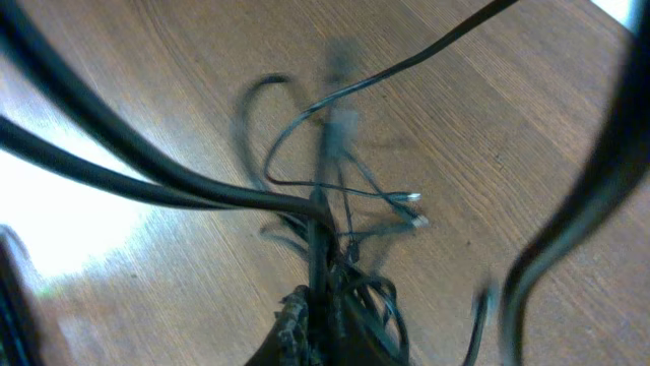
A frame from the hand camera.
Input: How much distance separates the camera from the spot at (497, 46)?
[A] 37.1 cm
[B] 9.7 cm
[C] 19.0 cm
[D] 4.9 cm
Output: A
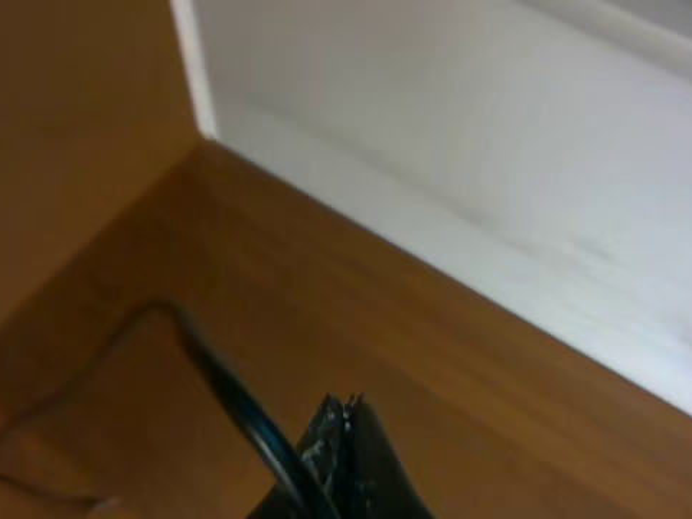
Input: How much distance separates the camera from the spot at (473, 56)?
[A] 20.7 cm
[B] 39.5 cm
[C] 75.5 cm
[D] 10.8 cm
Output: B
